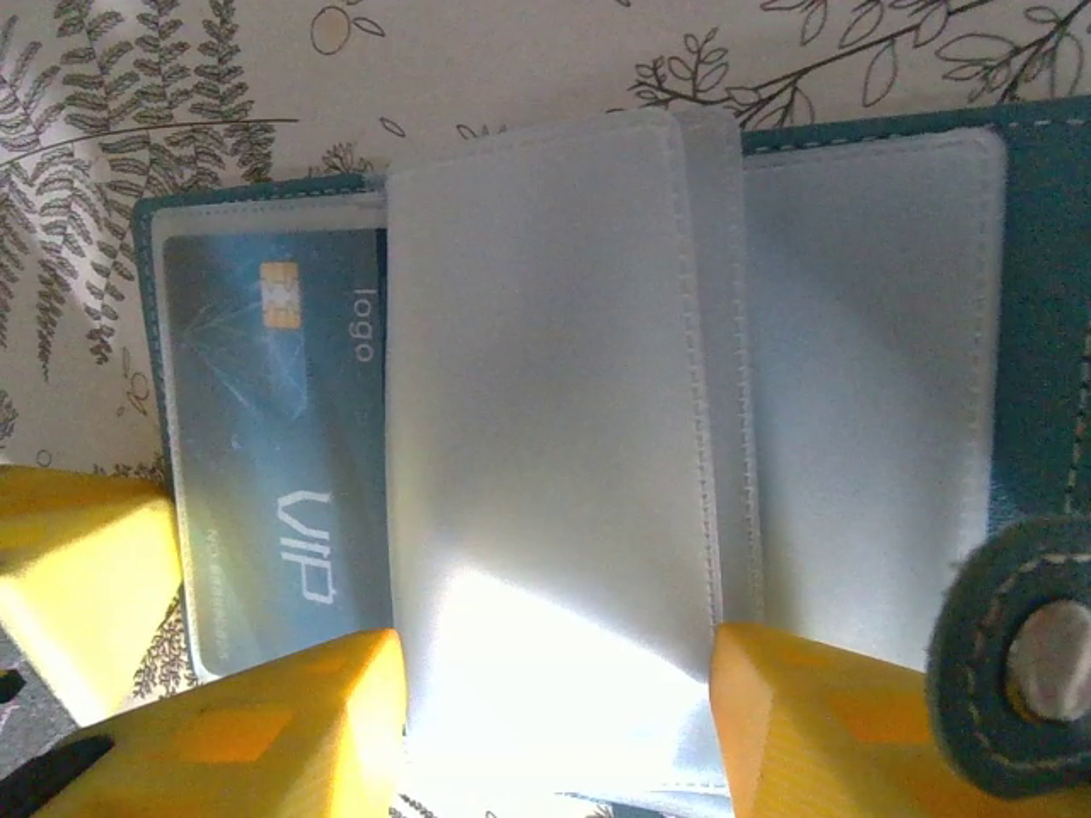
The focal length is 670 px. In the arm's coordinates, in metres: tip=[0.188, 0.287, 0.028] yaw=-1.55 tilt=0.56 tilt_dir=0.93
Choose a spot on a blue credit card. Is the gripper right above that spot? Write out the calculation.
Blue credit card: at (270, 328)
Going straight down, the gripper lands at: (570, 650)
Offset right in the image ~ -0.053 m
Offset up in the image ~ 0.047 m
Image right, in the arm's axes = (cos(yaw), sin(yaw)) = (cos(-1.55), sin(-1.55)) = (0.021, -1.000)
Image up, in the arm's axes = (-sin(yaw), cos(yaw)) = (1.000, 0.021)
Move = offset right * image right + offset up * image up = -0.053 * (0.021, -1.000) + 0.047 * (1.000, 0.021) = (0.046, 0.054) m
New position = tip + move = (0.188, 0.287) + (0.046, 0.054) = (0.234, 0.341) m
Length of the move = sqrt(0.046**2 + 0.054**2) = 0.071 m
Lined up (within 0.02 m)? 0.071 >= 0.02, so no
